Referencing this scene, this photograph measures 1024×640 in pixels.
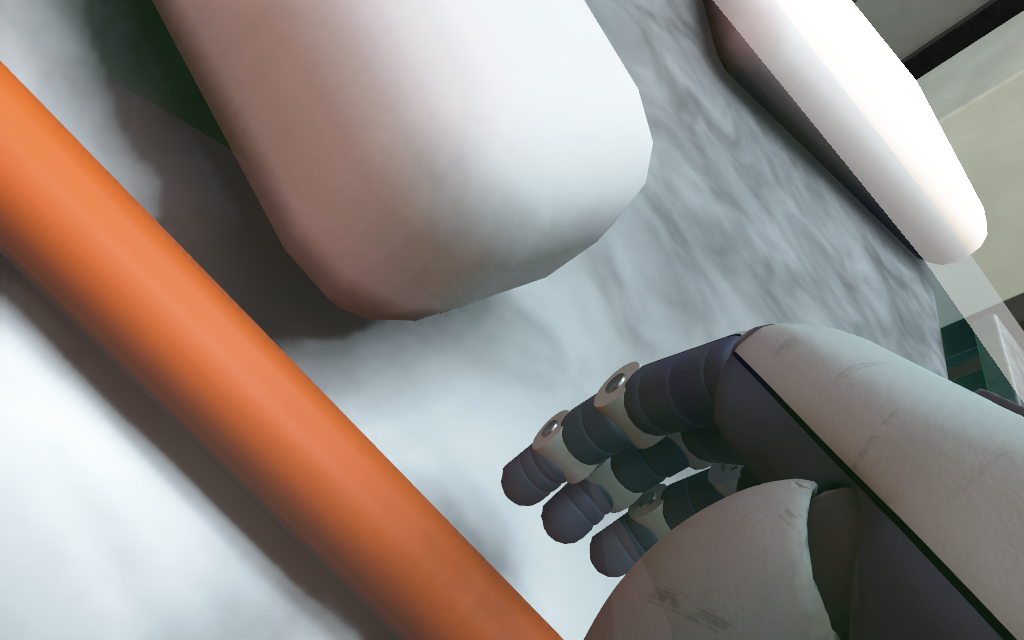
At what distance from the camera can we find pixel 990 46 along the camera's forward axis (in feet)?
10.83

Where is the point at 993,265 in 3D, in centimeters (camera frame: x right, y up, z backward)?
(214.7, 24.3, -324.5)

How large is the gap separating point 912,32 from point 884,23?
0.17m

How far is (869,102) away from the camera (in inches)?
21.54

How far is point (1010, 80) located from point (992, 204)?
52.3 centimetres

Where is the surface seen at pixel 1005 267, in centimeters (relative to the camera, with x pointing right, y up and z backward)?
(219.1, 23.3, -323.1)

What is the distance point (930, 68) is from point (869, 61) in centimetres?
443.7

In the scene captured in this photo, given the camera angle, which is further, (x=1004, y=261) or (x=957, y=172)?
(x=1004, y=261)

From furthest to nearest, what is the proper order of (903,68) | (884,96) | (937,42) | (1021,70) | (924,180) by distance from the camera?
(937,42), (1021,70), (903,68), (924,180), (884,96)

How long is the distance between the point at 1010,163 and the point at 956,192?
297.9 cm

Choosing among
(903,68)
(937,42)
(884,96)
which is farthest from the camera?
(937,42)

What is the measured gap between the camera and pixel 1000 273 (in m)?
3.25

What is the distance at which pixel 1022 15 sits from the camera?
10.913 ft

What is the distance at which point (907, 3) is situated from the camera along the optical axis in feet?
14.00

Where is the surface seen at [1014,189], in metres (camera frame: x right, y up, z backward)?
(2.113, 0.549, -3.060)

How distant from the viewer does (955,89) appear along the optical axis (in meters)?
3.18

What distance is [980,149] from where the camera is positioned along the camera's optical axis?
3.03 meters

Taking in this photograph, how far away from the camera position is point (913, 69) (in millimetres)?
4288

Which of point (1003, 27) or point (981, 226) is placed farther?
point (1003, 27)

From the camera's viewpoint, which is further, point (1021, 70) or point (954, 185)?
point (1021, 70)

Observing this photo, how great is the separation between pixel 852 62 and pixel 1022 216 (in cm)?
321.7

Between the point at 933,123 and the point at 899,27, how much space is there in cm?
440.0

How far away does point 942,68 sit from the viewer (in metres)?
3.53
